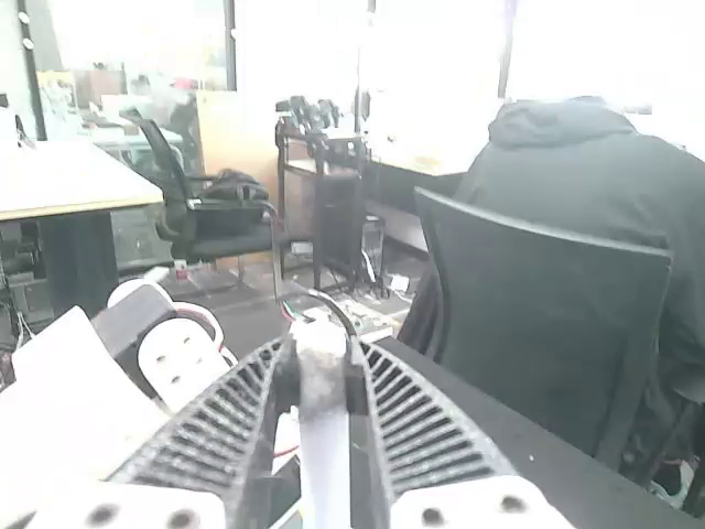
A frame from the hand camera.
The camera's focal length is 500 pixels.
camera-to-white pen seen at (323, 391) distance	0.12 metres.
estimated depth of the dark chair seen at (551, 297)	0.80 metres.
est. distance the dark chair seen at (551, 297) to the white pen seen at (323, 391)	0.76 metres.
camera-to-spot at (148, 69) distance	2.71 metres.
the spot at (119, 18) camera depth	2.59 metres.
